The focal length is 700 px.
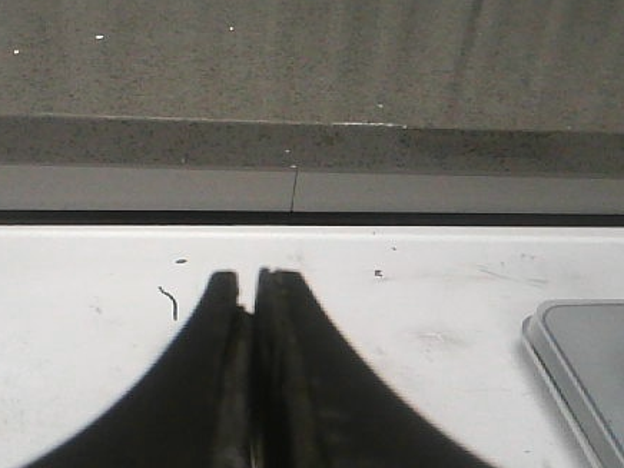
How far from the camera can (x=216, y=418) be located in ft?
0.253

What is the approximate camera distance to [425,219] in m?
0.591

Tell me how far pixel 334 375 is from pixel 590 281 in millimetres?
513

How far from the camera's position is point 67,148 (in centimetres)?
49.7

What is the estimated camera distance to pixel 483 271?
551 mm

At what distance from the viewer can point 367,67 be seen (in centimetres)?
61.1

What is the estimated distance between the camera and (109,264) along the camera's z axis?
0.504 meters

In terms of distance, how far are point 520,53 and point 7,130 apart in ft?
1.547

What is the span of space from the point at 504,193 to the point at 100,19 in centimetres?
39.9

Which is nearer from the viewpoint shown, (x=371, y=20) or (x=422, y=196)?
(x=422, y=196)

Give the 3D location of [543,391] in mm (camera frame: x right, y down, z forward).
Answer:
(141, 95, 458)

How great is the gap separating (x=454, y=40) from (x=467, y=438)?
412 millimetres

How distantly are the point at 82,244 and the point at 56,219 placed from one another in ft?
0.126

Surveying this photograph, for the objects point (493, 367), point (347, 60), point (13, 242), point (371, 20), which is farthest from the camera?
point (371, 20)

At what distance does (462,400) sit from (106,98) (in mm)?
323

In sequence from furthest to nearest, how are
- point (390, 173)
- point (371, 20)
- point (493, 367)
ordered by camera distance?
point (371, 20) > point (390, 173) > point (493, 367)

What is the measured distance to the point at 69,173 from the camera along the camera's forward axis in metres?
0.514

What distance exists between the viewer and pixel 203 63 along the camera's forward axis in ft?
1.914

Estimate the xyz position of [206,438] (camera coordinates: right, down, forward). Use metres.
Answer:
(-0.011, 0.020, 0.072)

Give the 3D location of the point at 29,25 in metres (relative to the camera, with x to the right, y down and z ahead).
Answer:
(-0.257, -0.189, 0.610)

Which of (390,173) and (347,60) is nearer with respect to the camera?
(390,173)

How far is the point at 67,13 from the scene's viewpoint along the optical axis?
644 millimetres

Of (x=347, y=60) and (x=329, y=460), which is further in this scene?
(x=347, y=60)
